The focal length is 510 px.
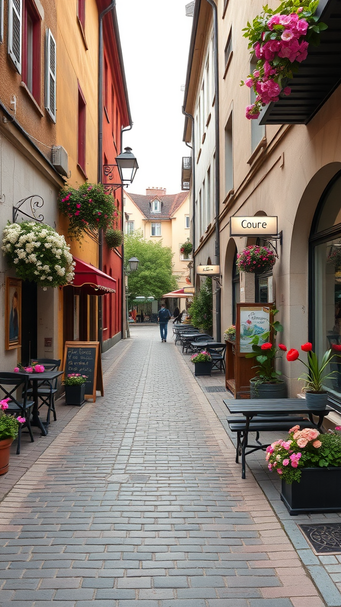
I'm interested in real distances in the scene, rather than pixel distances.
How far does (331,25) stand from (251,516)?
13.9ft

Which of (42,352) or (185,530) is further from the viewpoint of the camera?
(42,352)

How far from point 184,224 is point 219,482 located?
50.4 meters

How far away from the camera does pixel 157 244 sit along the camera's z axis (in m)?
50.3

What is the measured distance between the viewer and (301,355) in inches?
297

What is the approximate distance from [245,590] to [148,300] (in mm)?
45702

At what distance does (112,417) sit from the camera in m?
8.43

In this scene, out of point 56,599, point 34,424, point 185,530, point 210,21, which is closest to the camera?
point 56,599

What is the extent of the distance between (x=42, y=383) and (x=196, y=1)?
51.4ft

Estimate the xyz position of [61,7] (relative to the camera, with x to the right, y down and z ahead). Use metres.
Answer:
(-2.26, -6.16, 10.62)

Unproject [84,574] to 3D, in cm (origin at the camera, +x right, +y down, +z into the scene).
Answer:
(-58, 185, 347)

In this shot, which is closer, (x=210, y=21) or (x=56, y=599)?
(x=56, y=599)

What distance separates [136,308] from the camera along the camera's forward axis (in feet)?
171

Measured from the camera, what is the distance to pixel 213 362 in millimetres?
14164

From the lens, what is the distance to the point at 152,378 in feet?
42.4

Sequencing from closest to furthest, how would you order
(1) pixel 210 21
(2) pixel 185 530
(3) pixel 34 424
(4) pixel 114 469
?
1. (2) pixel 185 530
2. (4) pixel 114 469
3. (3) pixel 34 424
4. (1) pixel 210 21

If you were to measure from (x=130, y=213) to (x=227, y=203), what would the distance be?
140 feet

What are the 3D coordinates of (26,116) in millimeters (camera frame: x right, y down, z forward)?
(-2236, -2897, 7910)

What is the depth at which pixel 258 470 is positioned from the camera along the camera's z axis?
18.8 ft

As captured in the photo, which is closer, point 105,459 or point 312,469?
point 312,469

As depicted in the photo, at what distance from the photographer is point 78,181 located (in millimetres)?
12594

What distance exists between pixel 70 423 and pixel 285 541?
15.6 feet

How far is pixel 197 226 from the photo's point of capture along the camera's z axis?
25062mm
